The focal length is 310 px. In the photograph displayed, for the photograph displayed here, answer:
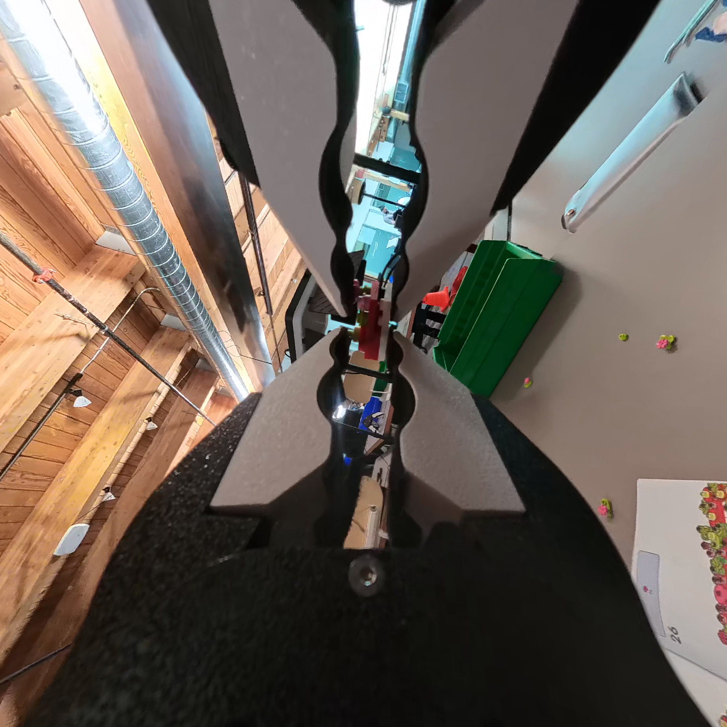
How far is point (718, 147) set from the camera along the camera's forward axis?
12.10 inches

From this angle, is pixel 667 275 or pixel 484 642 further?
pixel 667 275

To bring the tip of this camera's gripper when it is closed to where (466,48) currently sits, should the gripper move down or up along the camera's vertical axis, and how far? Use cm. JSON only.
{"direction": "up", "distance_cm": 4.4}

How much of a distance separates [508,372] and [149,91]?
2.503 meters

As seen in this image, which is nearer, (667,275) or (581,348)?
(667,275)

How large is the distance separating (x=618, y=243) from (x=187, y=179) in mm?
2705

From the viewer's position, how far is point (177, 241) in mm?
2702

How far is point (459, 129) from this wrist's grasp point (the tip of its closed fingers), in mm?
94

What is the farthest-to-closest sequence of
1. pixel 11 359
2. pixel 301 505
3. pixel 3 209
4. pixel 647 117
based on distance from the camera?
pixel 11 359
pixel 3 209
pixel 647 117
pixel 301 505

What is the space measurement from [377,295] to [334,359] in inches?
1.55

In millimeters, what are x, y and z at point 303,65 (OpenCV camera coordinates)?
(-13, -62, 63)

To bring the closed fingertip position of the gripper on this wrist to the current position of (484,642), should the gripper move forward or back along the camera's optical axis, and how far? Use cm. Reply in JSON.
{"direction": "back", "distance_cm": 10.9}

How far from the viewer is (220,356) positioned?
3.660 metres

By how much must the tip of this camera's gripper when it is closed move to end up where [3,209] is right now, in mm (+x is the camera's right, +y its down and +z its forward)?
(-2233, -936, 1738)

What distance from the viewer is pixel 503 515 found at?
6.3cm

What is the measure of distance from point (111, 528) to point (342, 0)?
5221mm

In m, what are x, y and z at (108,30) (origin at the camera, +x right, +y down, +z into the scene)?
(-1.312, -1.709, 1.567)

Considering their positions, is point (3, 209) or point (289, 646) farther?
point (3, 209)

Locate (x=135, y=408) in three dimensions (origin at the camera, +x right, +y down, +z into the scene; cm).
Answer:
(-240.3, 47.3, 321.8)

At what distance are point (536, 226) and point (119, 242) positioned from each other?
3.172m

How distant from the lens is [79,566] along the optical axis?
352.6 cm

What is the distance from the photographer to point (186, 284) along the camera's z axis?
257.6 centimetres

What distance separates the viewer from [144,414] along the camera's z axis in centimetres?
324.0

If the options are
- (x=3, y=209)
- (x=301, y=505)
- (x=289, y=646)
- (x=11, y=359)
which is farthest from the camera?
(x=11, y=359)

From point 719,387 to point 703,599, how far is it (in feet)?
0.516

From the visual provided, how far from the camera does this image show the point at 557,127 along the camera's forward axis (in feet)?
0.218

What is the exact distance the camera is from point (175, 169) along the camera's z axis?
7.146 ft
